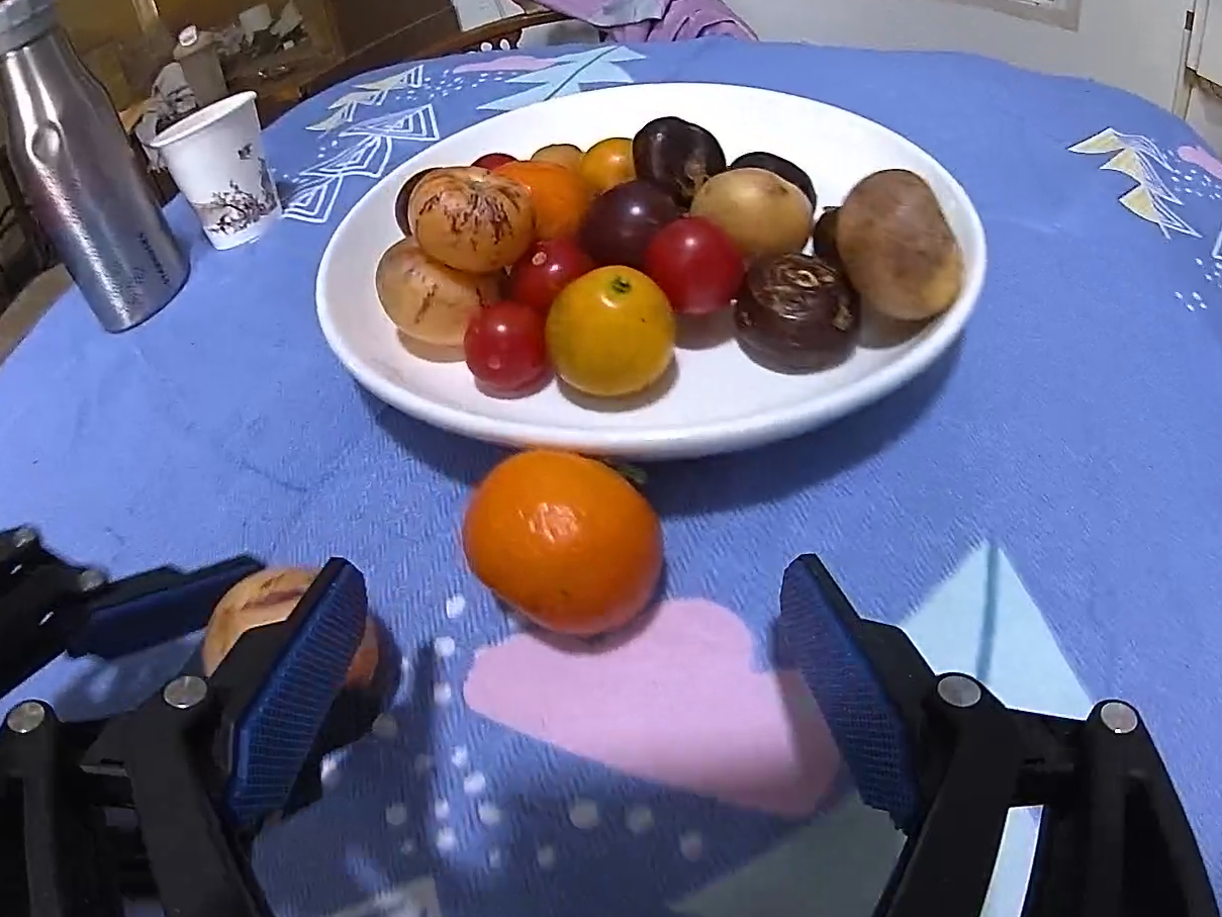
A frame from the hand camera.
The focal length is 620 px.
- depth to the orange near (558, 533): 125 mm
- nearest to cam (the metal bottle near (75, 164)|the white oval plate): the white oval plate
- the orange near (558, 533) measured width: 45 mm
